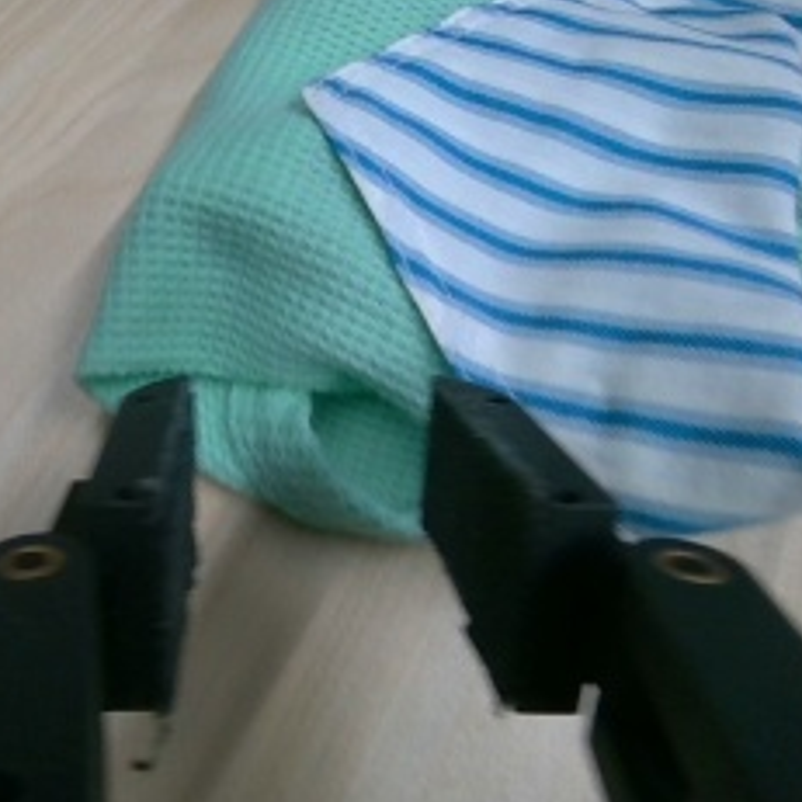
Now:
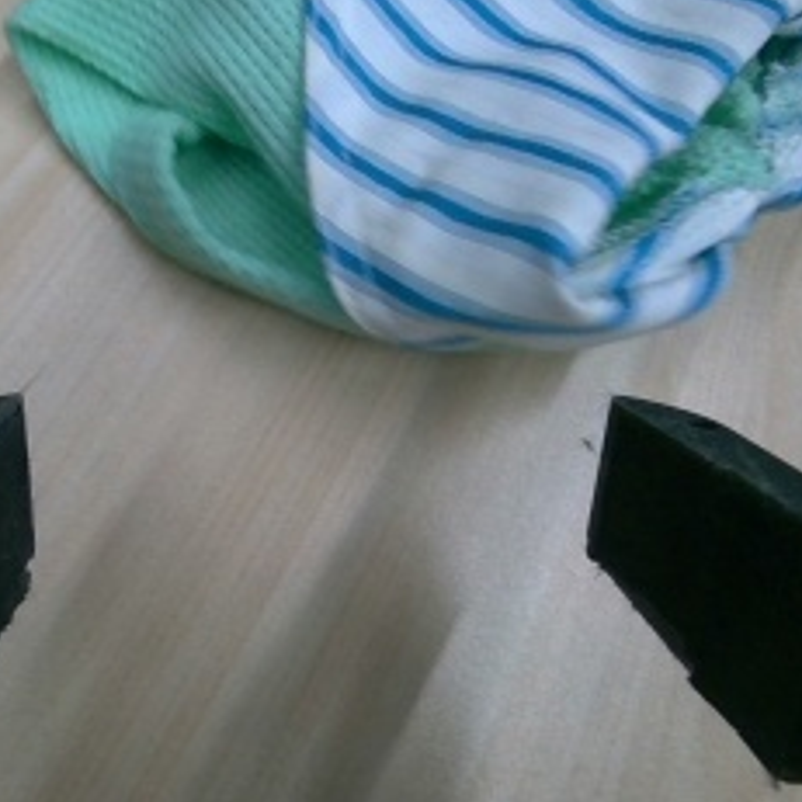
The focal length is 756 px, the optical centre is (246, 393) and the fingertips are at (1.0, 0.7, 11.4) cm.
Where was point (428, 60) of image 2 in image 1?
[523, 260]
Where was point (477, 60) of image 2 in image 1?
[567, 245]
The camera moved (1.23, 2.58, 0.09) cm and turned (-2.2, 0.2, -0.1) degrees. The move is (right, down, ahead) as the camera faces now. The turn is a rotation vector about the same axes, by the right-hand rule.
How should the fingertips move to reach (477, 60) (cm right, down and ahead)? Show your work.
Same point in image 1: (567, 245)
Lens distortion: small
Without the rotation = (567, 245) rotated by (2.2, -0.2, 0.1) degrees = (567, 215)
Shift in y = 215 - 60 = 155 px
Pixels from centre = 215 - 393 = -178 px
Depth = (focal length * move down - pixels from centre * move ahead) / shift = (756 * 2.58 - (-178) * 0.09) / 155 = (1950.48 - (-16.02)) / 155 = 1966.5 / 155 = 12.7 cm
Right of the camera = (x - centre x) * depth / focal length = (477 - 246) * 12.7 / 756 = 3.9 cm
Down from the camera = (y - centre y) * depth / focal length = (60 - 393) * 12.7 / 756 = -5.6 cm
From the fingertips = (right, down, depth) - fingertips = (3.9, -5.6, 12.7) - (1.0, 0.7, 11.4) = (2.9, -6.3, 1.3) cm
Would the fingertips close on that exact spot? no
